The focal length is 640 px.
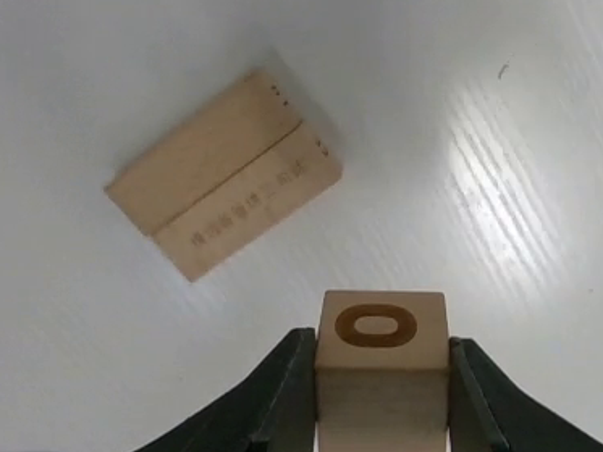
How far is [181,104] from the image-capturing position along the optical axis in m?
0.247

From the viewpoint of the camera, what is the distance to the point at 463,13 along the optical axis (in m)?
0.220

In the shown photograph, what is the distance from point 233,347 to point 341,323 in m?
0.152

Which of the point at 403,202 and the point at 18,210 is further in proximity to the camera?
the point at 18,210

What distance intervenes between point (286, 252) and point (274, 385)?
15.9 cm

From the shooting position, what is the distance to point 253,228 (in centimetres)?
24.8

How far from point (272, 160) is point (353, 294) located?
98 mm

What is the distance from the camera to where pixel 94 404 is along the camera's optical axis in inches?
12.03

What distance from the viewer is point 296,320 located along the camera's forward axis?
275 millimetres

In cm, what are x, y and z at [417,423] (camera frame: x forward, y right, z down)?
(13.3, 2.5, 4.3)

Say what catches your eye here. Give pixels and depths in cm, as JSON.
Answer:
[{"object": "pale wooden cube", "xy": [382, 376], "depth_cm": 12.9}]

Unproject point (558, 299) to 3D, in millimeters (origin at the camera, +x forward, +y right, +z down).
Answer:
(254, 108, 31)

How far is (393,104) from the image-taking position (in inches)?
9.27

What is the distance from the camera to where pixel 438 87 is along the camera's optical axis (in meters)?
0.231

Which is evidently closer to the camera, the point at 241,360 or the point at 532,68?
the point at 532,68

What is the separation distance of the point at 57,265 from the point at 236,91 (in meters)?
0.113

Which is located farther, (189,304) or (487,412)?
(189,304)

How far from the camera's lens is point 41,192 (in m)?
0.269
